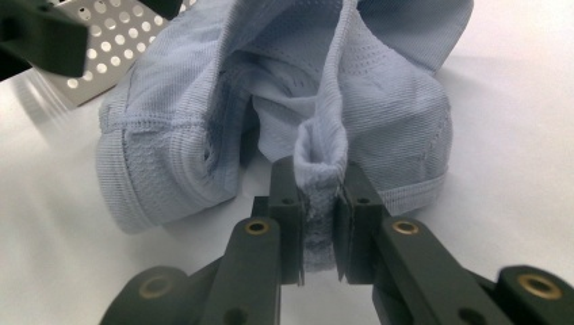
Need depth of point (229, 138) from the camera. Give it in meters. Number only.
0.166

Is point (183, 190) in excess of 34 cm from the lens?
no

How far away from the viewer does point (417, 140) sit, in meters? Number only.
0.112

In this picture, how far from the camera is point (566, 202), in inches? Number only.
5.4

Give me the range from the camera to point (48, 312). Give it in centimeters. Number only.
15.2

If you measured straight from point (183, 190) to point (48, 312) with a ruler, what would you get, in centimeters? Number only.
10.1

